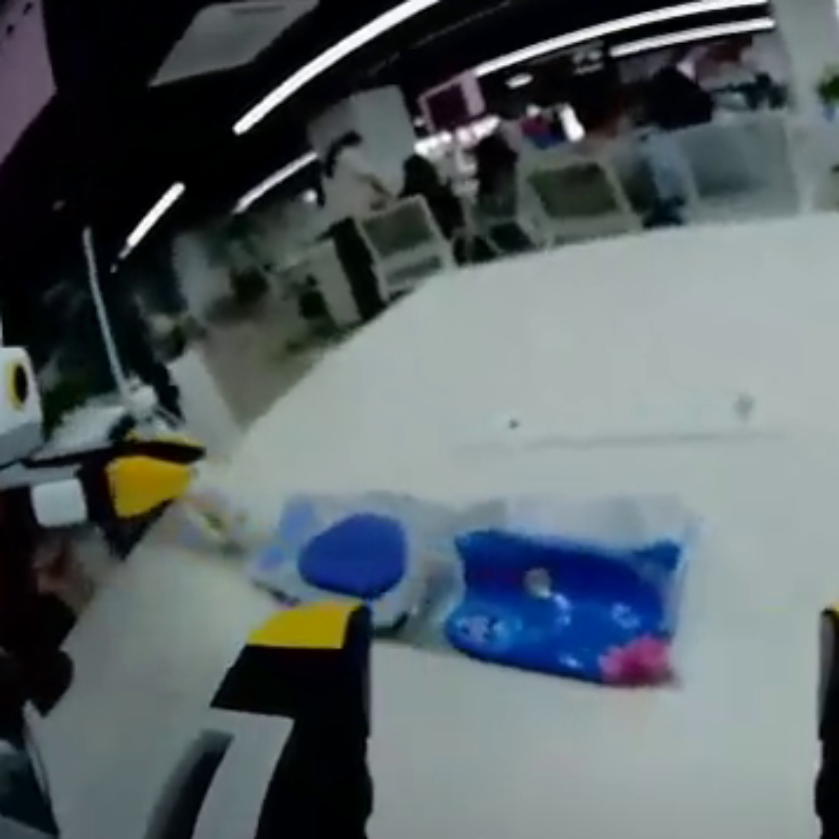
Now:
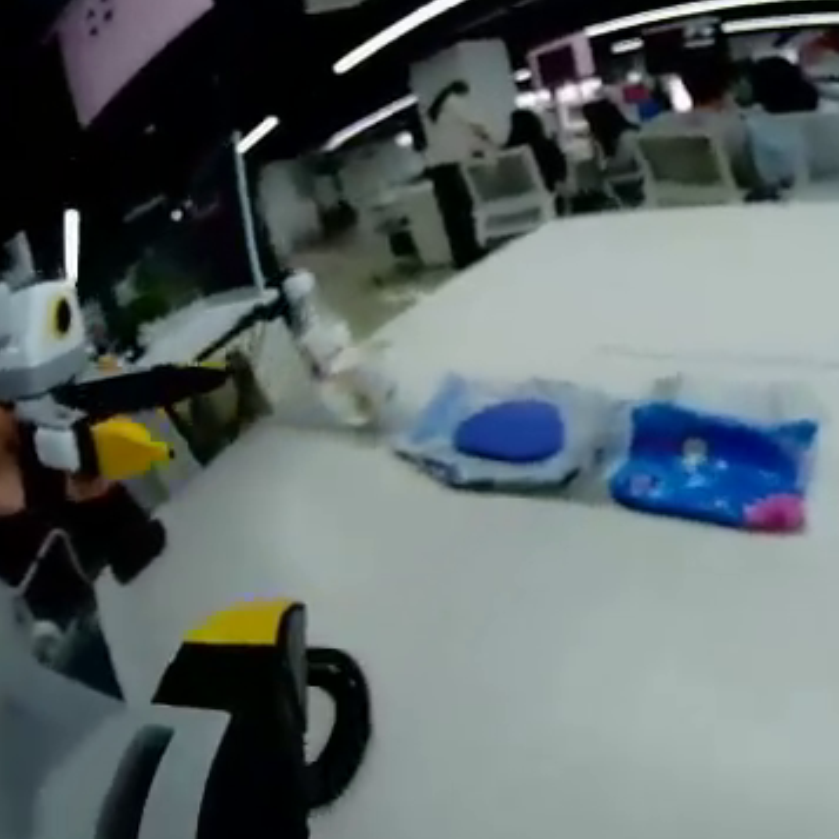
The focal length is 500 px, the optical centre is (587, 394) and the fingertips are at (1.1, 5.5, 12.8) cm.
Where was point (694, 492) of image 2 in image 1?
[539, 639]
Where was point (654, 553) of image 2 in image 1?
[496, 717]
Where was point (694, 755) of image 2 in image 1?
out of view
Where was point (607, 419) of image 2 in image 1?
[444, 542]
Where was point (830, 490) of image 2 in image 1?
[703, 617]
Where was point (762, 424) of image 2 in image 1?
[615, 547]
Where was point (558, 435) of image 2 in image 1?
[400, 559]
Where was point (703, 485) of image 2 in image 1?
[550, 629]
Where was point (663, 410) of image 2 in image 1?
[493, 538]
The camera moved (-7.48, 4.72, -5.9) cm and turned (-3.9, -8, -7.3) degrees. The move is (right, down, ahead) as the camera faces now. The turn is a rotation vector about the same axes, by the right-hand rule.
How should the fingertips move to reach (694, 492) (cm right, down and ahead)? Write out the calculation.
In image 1: (539, 639)
Lens distortion: too large to triangulate
Depth ≈ 31.0 cm
Right of the camera ≈ 6.8 cm
Down from the camera ≈ 6.3 cm
Offset = (right, down, depth) − fingertips = (6.8, 6.3, 31.0) − (1.1, 5.5, 12.8) = (5.7, 0.8, 18.2) cm
Between the fingers? no
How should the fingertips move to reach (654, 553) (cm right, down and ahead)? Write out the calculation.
In image 1: (496, 717)
Lens distortion: too large to triangulate
Depth ≈ 29.0 cm
Right of the camera ≈ 4.1 cm
Down from the camera ≈ 9.6 cm
Offset = (right, down, depth) − fingertips = (4.1, 9.6, 29.0) − (1.1, 5.5, 12.8) = (3.0, 4.1, 16.2) cm
Between the fingers? no
